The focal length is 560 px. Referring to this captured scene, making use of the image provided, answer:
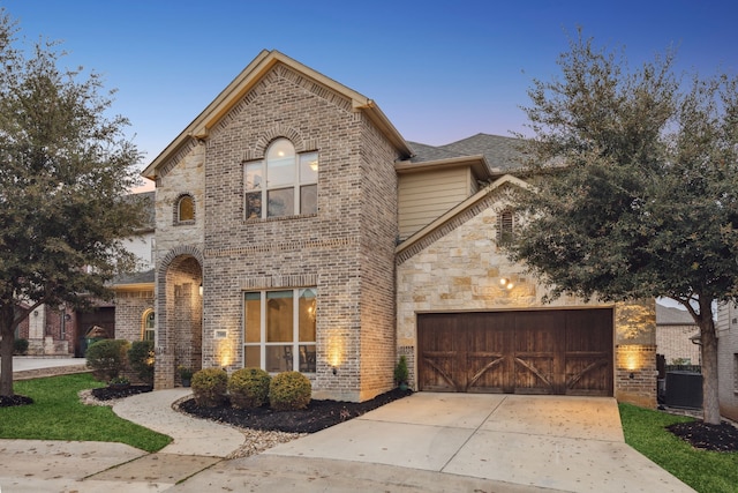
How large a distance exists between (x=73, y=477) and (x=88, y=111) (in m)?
9.54

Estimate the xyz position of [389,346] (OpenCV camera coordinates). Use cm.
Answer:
(53, 264, 1487)

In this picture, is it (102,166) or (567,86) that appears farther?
(102,166)

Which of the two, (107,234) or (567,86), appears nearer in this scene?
(567,86)

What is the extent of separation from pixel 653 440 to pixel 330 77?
1028 centimetres

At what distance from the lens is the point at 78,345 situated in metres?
26.9

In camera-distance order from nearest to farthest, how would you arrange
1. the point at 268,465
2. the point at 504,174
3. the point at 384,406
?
the point at 268,465 → the point at 384,406 → the point at 504,174

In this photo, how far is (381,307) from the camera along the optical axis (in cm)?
1448

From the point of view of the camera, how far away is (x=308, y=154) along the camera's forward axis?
558 inches

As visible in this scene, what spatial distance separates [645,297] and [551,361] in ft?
17.3

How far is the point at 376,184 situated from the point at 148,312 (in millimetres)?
10635

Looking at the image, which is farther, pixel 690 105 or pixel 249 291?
pixel 249 291

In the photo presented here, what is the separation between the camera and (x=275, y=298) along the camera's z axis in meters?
14.2

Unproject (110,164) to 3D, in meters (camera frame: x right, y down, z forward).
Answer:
(-6.27, -1.98, 13.66)

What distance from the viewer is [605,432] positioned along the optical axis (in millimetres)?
9898

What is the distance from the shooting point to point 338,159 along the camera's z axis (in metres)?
13.7

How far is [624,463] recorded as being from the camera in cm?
793

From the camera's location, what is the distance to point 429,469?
7641mm

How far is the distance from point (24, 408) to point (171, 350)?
170 inches

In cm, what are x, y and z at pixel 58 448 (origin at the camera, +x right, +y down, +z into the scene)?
(-493, 320, 896)

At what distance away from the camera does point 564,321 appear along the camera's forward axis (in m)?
14.2

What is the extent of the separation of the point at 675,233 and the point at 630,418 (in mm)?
4240

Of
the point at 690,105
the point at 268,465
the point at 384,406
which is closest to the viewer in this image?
the point at 268,465
